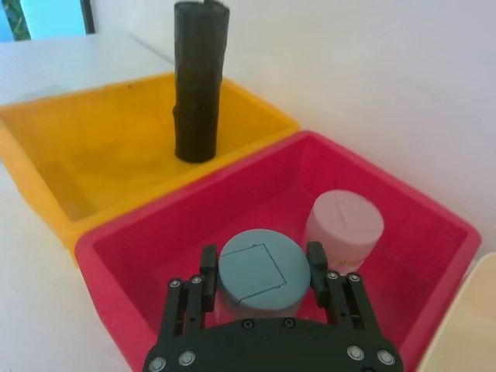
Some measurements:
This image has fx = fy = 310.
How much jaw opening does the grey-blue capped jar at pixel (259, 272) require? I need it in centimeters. 4.7
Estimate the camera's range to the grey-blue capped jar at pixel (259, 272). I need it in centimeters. 15.6
